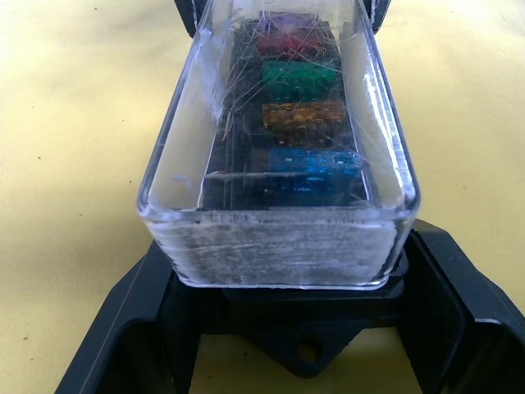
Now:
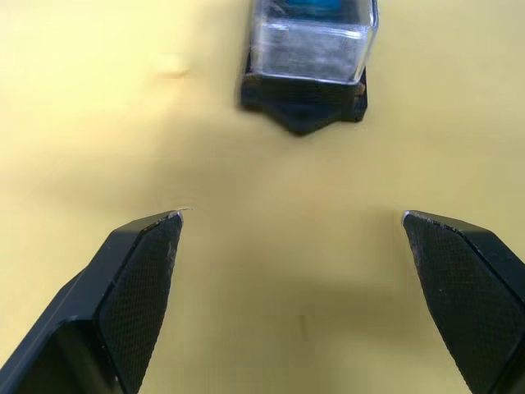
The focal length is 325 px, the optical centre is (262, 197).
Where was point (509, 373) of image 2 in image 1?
on the gripper
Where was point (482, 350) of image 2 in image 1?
on the gripper
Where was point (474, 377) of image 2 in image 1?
on the gripper
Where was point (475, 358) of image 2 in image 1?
on the gripper
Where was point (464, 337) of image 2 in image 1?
on the gripper
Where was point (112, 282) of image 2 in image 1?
on the gripper
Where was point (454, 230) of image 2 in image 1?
on the gripper
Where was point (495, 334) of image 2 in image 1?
on the gripper
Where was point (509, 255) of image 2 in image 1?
on the gripper
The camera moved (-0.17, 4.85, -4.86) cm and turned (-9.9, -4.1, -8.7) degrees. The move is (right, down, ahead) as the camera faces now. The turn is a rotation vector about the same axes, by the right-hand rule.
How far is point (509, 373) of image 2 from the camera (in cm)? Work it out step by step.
In image 1: it moves with the camera, so can't triangulate
Depth ≈ 6.2 cm
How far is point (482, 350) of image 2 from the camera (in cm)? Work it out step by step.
In image 1: it moves with the camera, so can't triangulate
Depth ≈ 6.8 cm
